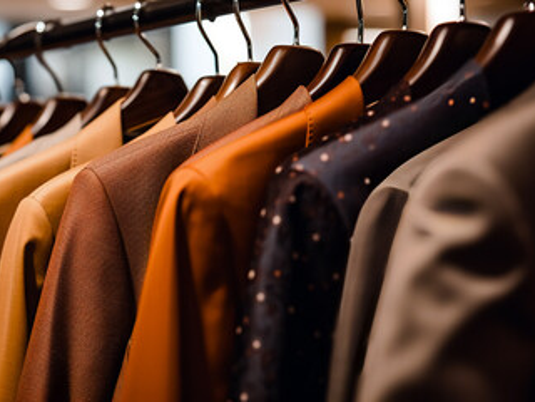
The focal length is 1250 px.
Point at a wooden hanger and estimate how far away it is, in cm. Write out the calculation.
Position in the image: (107, 91)
Endpoints: (99, 114), (107, 5)
Apparent span = √((107 − 99)² + (114 − 5)²) = 109 px
Physical span ≈ 12.9 cm
Distance = focal length × physical span ÷ apparent span = 1250 × 12.9 ÷ 109 = 147.9 cm
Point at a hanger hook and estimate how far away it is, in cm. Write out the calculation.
Position in the image: (40, 54)
Endpoints: (37, 22), (59, 92)
Apparent span = √((59 − 37)² + (92 − 22)²) = 73 px
Physical span ≈ 9.5 cm
Distance = focal length × physical span ÷ apparent span = 1250 × 9.5 ÷ 73 = 162.7 cm
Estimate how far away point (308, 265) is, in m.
1.101
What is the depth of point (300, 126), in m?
1.179
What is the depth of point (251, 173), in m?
1.157
